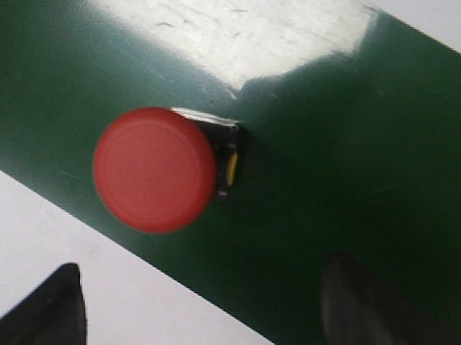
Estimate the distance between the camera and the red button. About 13 centimetres from the camera.
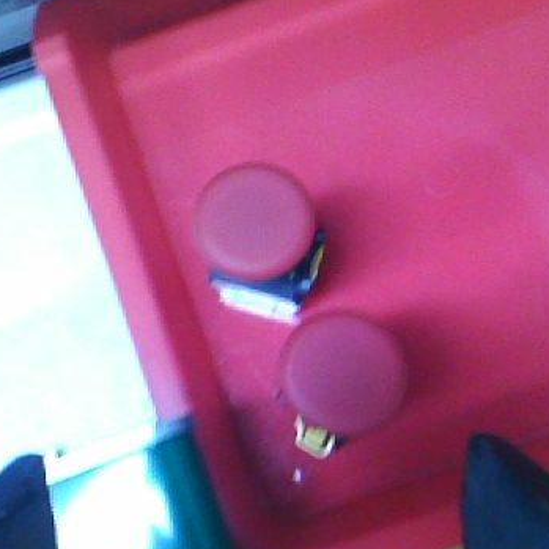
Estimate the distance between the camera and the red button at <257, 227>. About 24 centimetres from the camera.
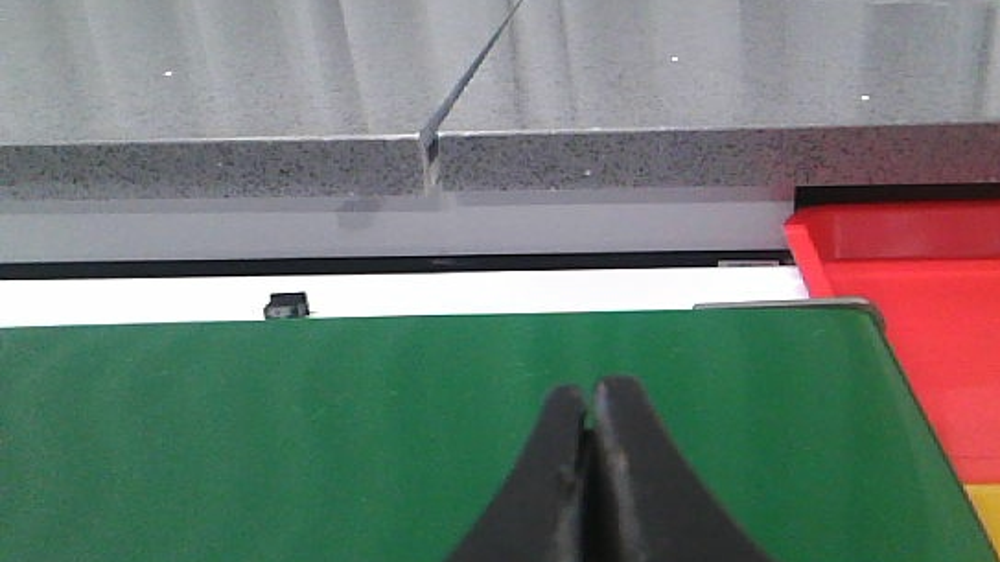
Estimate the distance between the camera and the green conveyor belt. About 31 centimetres from the camera.
